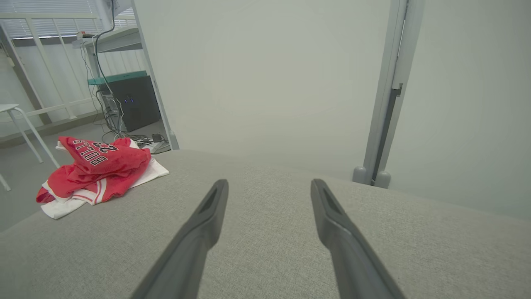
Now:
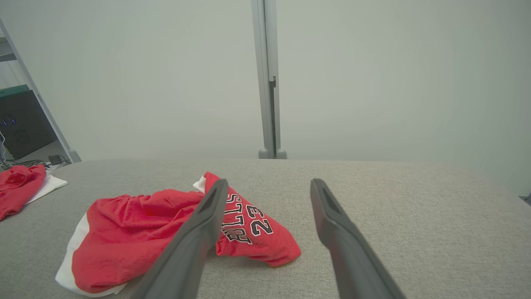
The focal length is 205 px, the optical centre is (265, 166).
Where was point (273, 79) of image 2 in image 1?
[398, 86]
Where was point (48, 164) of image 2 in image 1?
[151, 141]
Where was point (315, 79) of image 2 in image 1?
[461, 92]
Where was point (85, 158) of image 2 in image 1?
[183, 145]
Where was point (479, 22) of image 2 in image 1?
out of view
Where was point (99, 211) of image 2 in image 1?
hidden
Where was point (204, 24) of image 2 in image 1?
[326, 18]
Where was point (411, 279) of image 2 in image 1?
out of view
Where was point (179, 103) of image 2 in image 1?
[277, 103]
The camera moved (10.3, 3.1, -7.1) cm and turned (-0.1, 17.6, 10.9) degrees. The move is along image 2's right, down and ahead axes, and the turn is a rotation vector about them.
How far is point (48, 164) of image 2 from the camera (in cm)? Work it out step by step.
Match in image 1: (151, 141)
Lens distortion: too large to triangulate
Depth by eye ≈ 130.0 cm
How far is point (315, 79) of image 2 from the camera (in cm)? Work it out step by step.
Match in image 1: (461, 92)
Lens distortion: too large to triangulate
Depth by eye ≈ 65.1 cm
